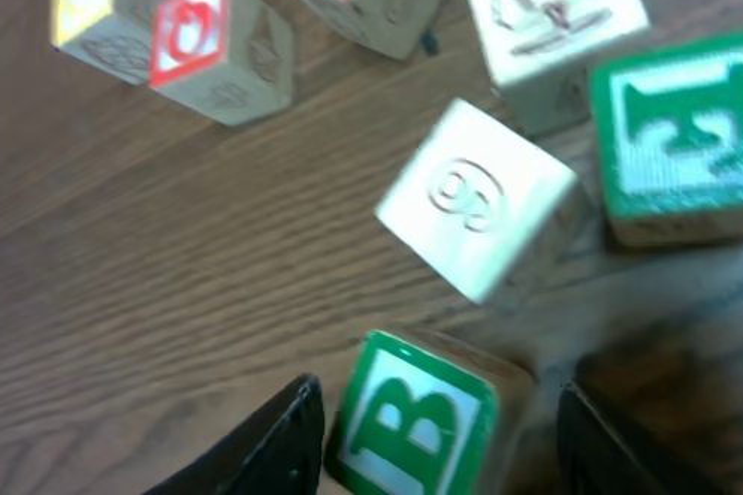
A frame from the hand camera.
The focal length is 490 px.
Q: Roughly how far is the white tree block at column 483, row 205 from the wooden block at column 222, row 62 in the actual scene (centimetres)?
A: approximately 8.9 cm
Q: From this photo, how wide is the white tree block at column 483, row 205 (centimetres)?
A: approximately 3.7 cm
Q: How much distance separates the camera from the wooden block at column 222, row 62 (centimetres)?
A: approximately 13.2 cm
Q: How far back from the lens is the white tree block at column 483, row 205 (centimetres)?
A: approximately 9.2 cm
